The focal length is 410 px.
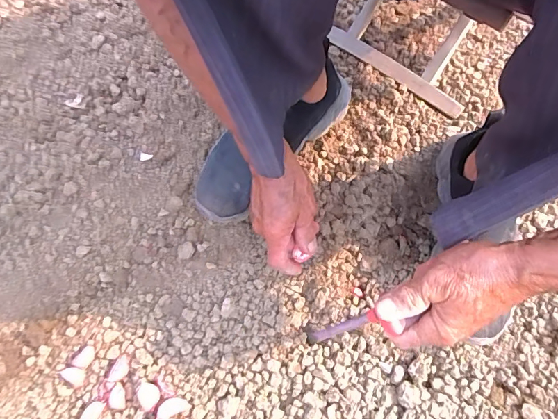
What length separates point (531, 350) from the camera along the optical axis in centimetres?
47.1

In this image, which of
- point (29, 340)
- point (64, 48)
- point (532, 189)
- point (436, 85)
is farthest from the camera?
point (64, 48)

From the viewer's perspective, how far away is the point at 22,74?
2.231 ft

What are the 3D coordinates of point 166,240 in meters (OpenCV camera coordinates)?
(-0.146, 0.039, 0.569)

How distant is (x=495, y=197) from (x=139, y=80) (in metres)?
0.560

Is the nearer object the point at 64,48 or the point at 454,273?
the point at 454,273

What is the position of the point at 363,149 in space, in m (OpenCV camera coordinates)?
(0.126, -0.089, 0.579)

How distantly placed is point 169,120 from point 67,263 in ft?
0.771

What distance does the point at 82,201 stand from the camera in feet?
1.939

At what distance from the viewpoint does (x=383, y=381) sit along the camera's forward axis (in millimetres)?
478

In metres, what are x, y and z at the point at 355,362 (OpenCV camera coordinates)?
(0.095, 0.183, 0.488)

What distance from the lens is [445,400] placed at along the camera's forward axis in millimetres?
459

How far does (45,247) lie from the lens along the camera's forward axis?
57.7 cm

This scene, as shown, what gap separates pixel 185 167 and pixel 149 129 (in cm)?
8.5

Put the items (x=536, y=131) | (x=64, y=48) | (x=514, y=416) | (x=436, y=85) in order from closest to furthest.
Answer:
(x=536, y=131), (x=514, y=416), (x=436, y=85), (x=64, y=48)

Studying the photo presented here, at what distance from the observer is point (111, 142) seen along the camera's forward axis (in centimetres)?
61.4

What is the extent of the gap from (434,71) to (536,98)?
14.13 inches

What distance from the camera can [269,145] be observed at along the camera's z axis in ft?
1.152

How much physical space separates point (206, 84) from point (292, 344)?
0.314 metres

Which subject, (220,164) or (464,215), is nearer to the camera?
(464,215)

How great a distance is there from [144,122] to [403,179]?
1.265 ft

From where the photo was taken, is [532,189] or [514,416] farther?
[514,416]

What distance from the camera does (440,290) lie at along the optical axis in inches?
11.56
